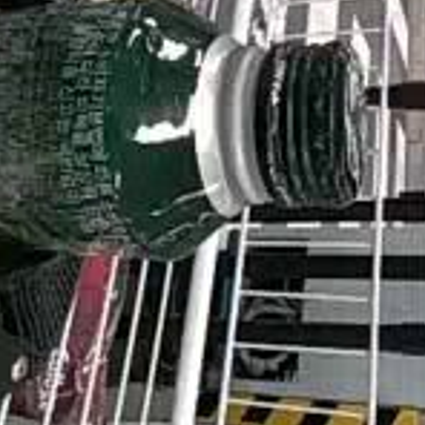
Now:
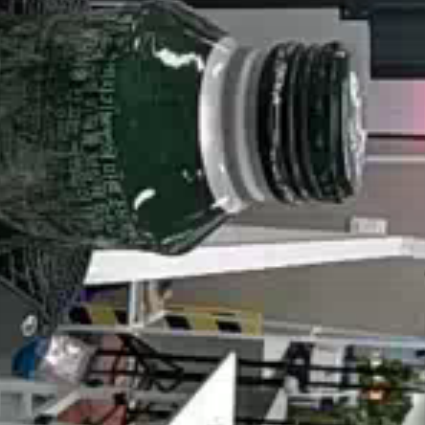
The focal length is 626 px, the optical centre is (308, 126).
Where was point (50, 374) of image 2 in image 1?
out of view
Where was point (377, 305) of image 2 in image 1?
out of view
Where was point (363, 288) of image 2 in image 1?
out of view
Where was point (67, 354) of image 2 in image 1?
out of view
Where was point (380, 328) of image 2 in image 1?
out of view
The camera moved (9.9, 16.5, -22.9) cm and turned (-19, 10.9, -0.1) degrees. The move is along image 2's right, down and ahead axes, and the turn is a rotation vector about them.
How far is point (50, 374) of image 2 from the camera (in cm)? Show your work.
In image 1: out of view, so can't triangulate
Estimated depth ≈ 204.1 cm
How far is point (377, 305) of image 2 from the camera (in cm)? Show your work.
In image 1: out of view, so can't triangulate
Estimated depth ≈ 211.7 cm
